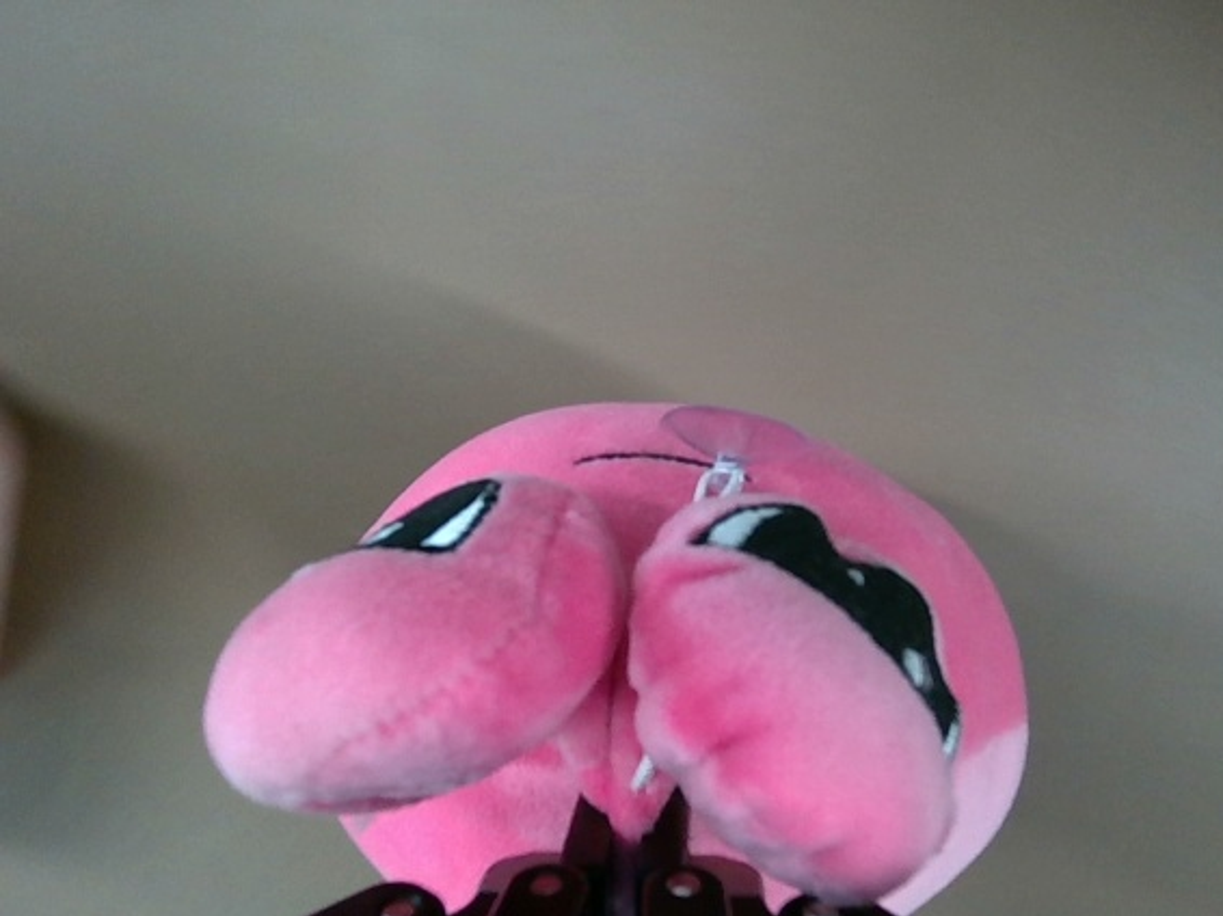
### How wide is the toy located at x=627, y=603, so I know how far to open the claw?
7.7 cm

